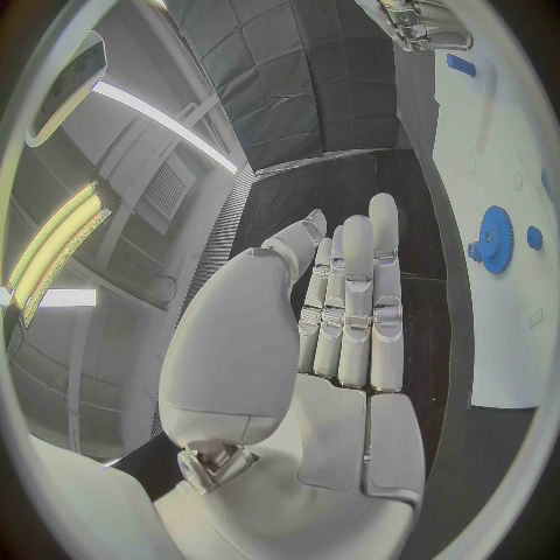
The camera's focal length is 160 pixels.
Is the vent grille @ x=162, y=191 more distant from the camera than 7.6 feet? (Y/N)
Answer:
N
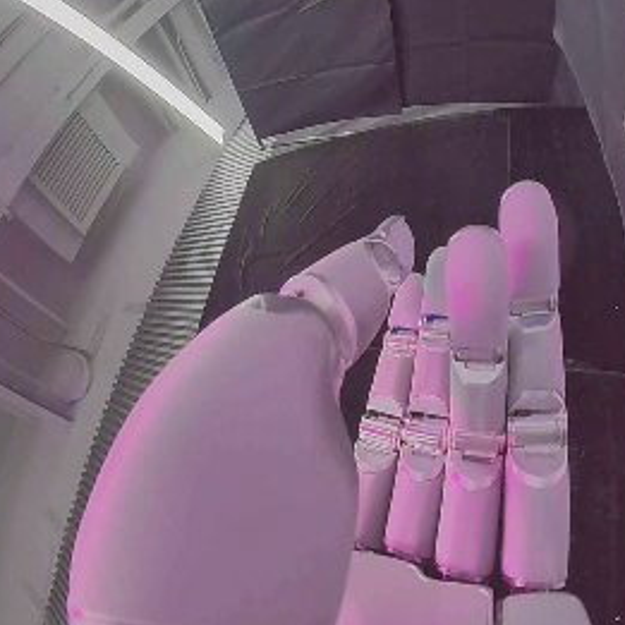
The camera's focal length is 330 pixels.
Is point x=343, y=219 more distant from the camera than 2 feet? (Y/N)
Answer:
Y
